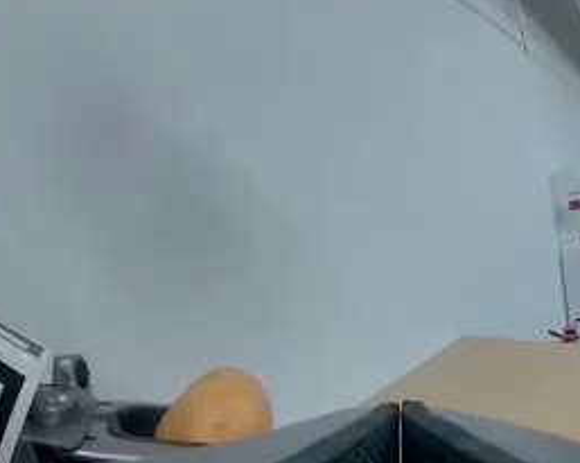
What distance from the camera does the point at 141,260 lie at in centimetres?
55.8

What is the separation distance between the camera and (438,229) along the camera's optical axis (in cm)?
94.6

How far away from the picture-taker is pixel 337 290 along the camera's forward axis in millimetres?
737

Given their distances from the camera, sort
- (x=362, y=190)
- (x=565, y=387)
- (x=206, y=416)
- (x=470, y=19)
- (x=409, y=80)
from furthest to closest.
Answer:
(x=470, y=19) > (x=409, y=80) > (x=362, y=190) > (x=565, y=387) > (x=206, y=416)

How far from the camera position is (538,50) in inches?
66.79

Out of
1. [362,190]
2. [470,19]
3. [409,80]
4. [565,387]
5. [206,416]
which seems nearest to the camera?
[206,416]

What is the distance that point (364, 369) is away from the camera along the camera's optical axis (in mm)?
748

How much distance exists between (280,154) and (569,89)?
2881mm

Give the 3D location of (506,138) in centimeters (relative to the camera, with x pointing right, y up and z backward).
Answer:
(93.2, 42.6, -126.6)

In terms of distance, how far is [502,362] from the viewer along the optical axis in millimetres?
701

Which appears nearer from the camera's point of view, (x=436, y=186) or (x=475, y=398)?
(x=475, y=398)

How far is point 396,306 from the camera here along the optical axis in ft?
2.695

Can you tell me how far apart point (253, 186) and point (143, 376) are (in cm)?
37.7

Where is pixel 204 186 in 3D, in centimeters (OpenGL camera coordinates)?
(-15.2, 7.8, -62.3)

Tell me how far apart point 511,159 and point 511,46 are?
76.3 cm

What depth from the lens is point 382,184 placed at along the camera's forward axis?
0.841m

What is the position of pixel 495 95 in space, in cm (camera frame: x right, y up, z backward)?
(87.1, 62.1, -125.7)

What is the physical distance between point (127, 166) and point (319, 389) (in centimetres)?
54.8

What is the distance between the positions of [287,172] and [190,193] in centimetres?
20.0

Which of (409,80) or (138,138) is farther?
(409,80)

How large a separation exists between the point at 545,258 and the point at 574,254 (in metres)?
0.250

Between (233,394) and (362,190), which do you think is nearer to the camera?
(233,394)

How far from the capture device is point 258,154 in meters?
0.681
